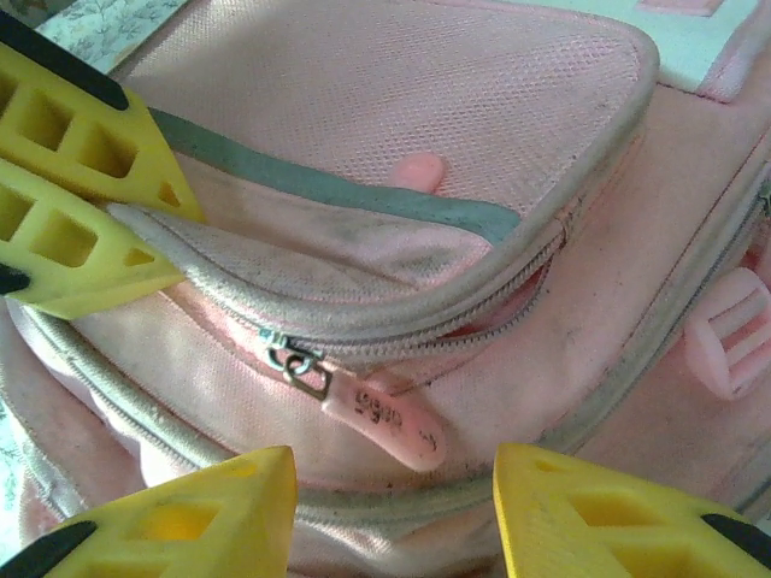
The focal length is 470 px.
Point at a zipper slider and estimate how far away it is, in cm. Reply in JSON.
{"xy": [392, 422], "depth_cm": 9.7}
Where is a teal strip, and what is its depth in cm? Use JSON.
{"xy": [490, 222], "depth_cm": 10.0}
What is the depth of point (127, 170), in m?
0.12
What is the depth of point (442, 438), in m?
0.10
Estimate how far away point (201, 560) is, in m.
0.06
